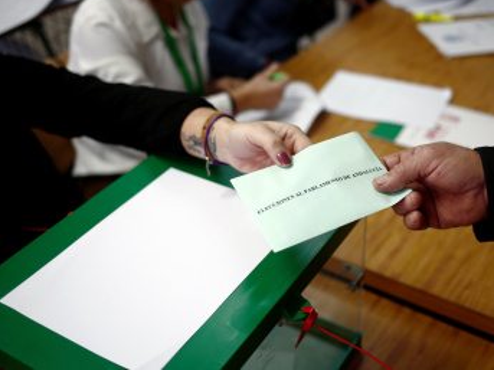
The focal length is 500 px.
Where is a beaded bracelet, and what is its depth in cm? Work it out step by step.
Position in the image: (206, 138)
Opposite edges: (208, 176), (215, 113)
Apparent span = sqrt((215 - 208)**2 + (176 - 113)**2) = 63 px
Physical span ~ 8.3 cm
Depth = focal length * physical span / apparent span = 500 * 8.3 / 63 = 65.9 cm
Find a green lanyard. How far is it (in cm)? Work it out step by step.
Position in the image: (179, 59)
Opposite edges: (160, 16), (199, 95)
Apparent span = sqrt((199 - 160)**2 + (95 - 16)**2) = 88 px
Physical span ~ 21.3 cm
Depth = focal length * physical span / apparent span = 500 * 21.3 / 88 = 121.0 cm
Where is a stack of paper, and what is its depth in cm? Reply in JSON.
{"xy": [457, 130], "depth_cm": 95.7}
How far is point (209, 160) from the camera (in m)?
0.649
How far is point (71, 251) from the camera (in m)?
0.551
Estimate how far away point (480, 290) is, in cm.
70.4
